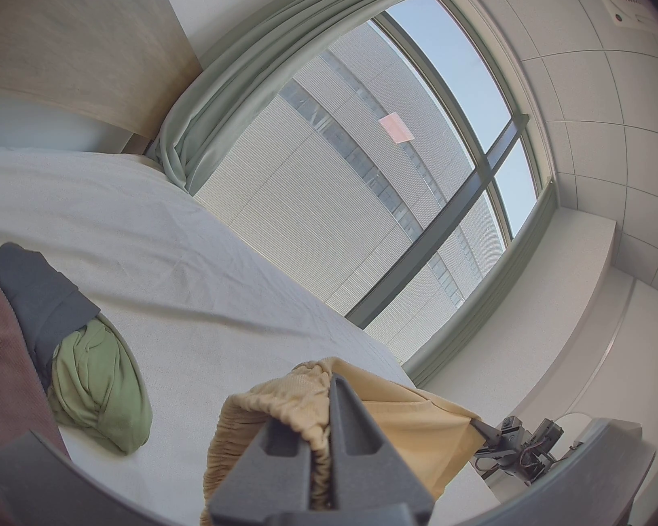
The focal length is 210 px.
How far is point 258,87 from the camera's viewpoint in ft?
2.377

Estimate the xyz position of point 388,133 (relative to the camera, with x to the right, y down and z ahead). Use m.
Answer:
(0.372, -0.796, 1.152)

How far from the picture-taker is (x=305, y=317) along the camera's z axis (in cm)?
78.5

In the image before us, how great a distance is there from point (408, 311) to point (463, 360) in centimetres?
89.5

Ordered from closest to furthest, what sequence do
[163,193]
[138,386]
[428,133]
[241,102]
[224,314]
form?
[138,386], [224,314], [163,193], [241,102], [428,133]

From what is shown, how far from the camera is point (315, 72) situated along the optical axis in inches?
35.35

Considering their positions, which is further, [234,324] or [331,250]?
[331,250]

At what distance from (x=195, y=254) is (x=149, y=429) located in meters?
0.458

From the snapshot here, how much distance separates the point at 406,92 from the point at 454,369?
2315mm

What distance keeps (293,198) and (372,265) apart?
0.695 metres

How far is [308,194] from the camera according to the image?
113.3cm

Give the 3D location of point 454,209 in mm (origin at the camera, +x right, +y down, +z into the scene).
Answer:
(941, -397, 1419)

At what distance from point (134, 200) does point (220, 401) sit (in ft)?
1.793

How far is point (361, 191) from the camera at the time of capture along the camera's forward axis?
4.015ft

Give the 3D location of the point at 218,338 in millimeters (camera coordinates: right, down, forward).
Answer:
(-199, 138, 339)

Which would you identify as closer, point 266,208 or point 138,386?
point 138,386

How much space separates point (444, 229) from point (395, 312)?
0.702 metres

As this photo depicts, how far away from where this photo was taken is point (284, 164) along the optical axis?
40.79 inches

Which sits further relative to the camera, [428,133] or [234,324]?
[428,133]

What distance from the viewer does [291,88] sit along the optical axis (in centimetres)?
90.1

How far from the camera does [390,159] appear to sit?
121.3 cm

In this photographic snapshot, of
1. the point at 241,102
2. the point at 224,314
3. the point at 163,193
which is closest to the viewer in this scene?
the point at 224,314

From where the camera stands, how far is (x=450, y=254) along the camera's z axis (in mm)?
1531
